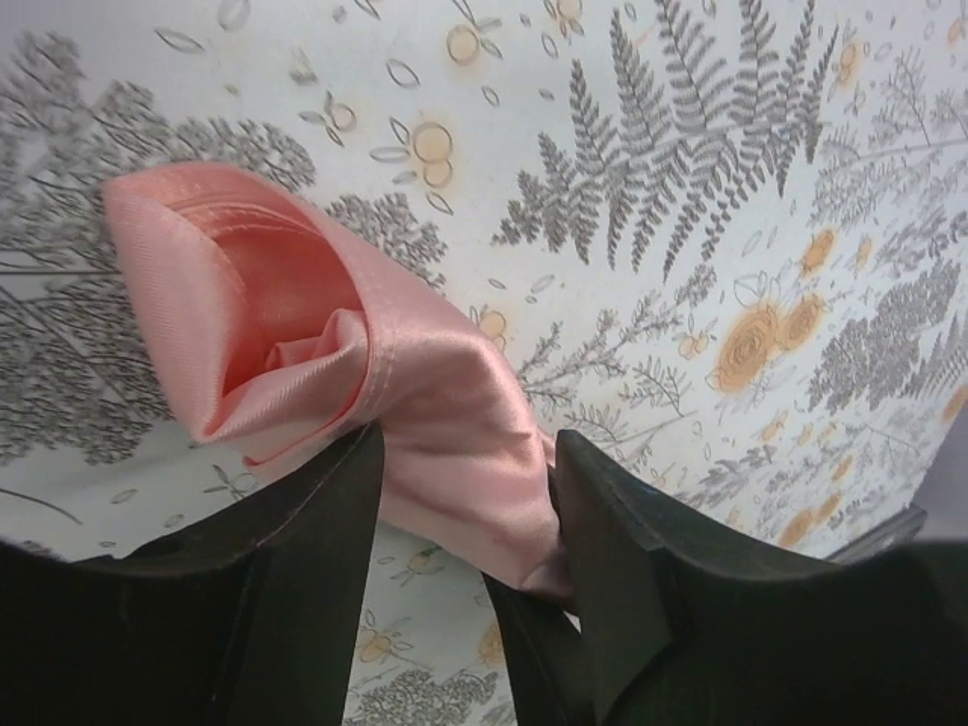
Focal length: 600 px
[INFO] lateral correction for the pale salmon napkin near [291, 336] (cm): left 4
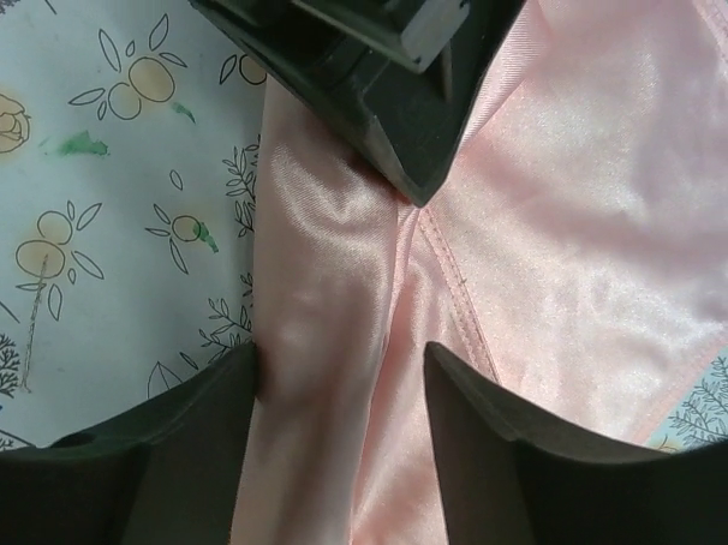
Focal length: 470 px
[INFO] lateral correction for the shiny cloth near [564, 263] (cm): right 9
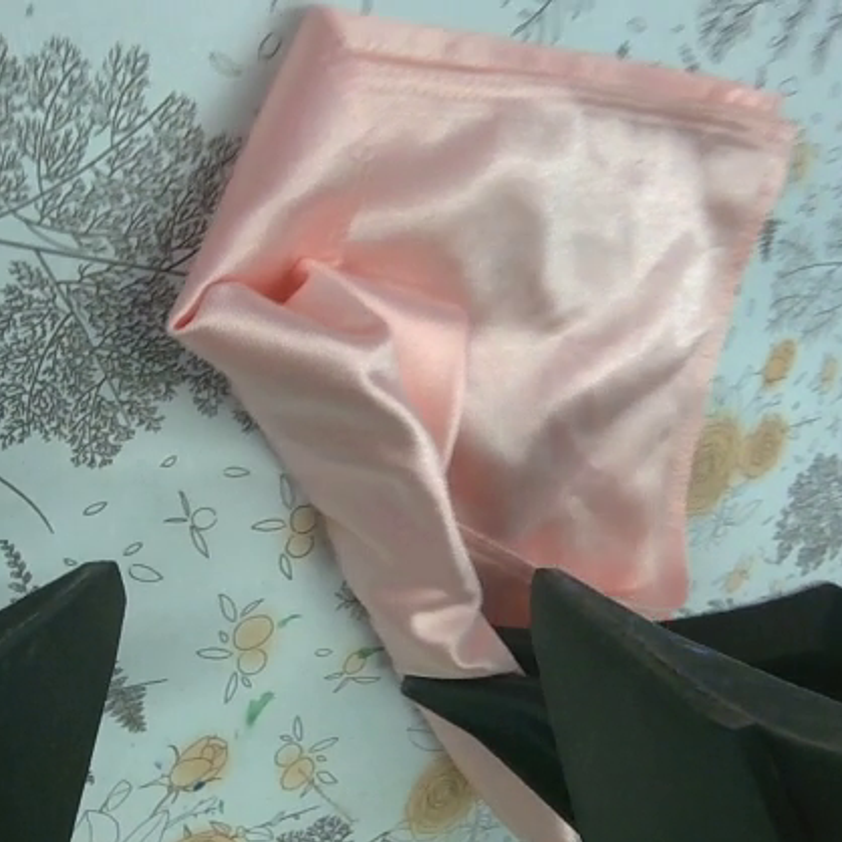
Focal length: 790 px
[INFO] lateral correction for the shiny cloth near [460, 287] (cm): right 4
